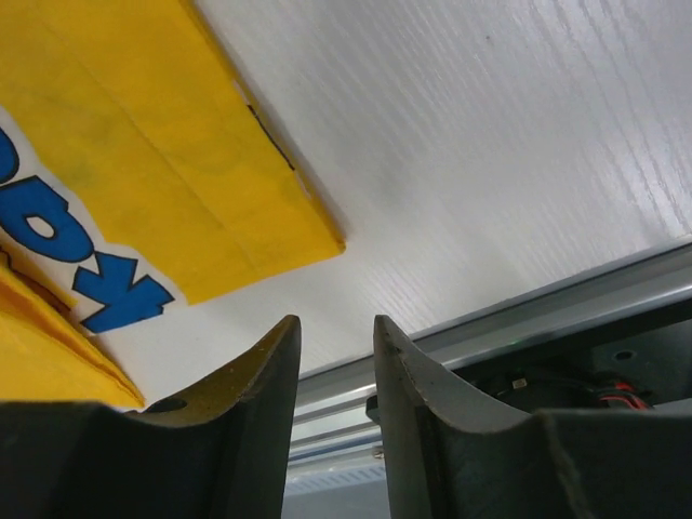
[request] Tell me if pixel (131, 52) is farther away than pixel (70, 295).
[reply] no
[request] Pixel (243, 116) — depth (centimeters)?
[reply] 14.7
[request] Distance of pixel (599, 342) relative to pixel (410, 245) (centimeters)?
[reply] 11.0
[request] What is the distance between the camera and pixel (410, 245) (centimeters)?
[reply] 18.2
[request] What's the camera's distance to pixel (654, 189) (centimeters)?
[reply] 15.3
